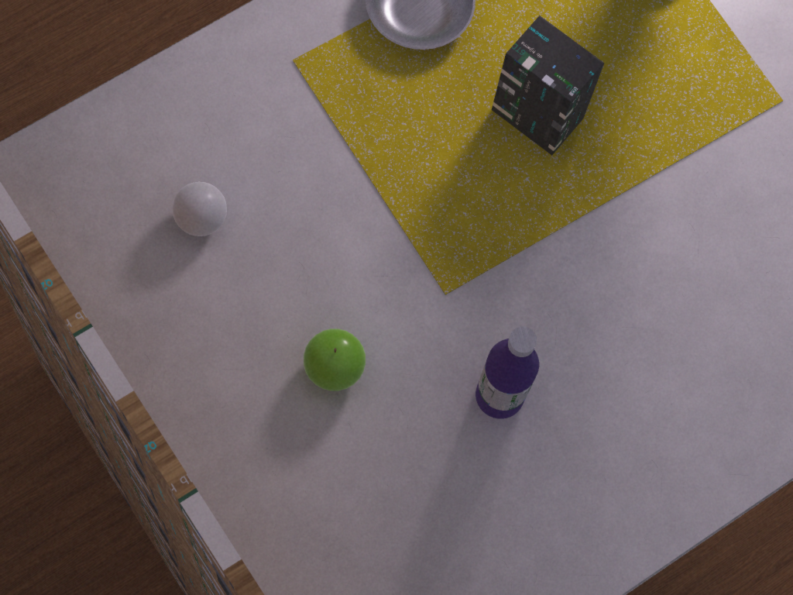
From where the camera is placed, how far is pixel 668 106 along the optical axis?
7.491 feet

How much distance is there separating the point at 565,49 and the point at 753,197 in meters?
0.332

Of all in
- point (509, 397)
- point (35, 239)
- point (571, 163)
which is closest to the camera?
point (35, 239)

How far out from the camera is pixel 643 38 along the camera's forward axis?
2312mm

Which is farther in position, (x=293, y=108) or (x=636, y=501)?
(x=293, y=108)

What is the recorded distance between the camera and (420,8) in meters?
2.304

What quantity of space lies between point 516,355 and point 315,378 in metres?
0.277

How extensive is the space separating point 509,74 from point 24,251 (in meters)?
0.693

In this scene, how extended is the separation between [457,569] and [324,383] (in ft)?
0.885

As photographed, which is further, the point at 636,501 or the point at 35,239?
the point at 636,501

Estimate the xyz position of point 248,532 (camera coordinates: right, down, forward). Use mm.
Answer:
(-175, 277, 2082)

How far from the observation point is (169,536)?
7.339ft

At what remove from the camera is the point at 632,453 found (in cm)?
213.8

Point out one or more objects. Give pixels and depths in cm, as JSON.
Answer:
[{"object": "box", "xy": [546, 84], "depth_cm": 210.6}]

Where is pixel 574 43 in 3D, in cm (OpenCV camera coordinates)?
(21.4, -30.5, 212.2)

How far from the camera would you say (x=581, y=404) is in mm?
2153

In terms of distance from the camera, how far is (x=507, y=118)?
225.5 centimetres

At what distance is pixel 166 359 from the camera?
214.3cm
